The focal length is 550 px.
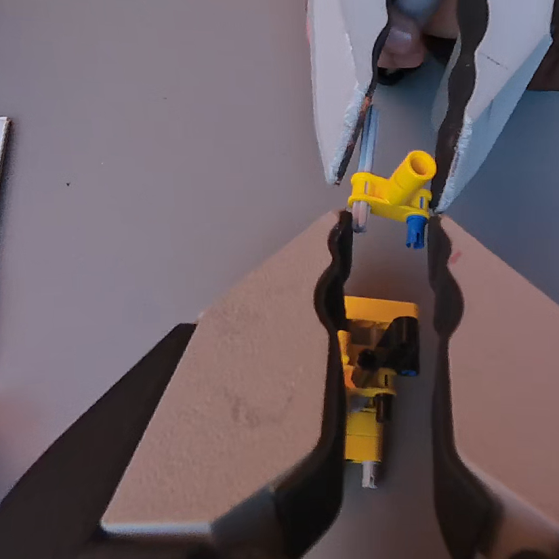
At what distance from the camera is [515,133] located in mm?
259

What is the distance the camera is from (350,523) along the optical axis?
0.179 meters

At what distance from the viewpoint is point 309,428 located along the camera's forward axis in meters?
0.077

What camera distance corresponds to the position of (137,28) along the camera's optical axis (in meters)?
0.281

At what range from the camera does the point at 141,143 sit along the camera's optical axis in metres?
0.249

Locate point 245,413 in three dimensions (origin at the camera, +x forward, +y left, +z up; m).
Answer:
(0.081, 0.003, -0.019)

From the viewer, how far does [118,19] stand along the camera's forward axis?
28.3 centimetres

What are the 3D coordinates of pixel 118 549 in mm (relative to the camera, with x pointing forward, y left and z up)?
(68, 17, -30)

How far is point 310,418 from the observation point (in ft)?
0.256

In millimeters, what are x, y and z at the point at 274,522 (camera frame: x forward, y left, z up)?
(70, -1, -30)

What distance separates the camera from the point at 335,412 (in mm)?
79

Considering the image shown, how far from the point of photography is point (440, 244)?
11.4cm
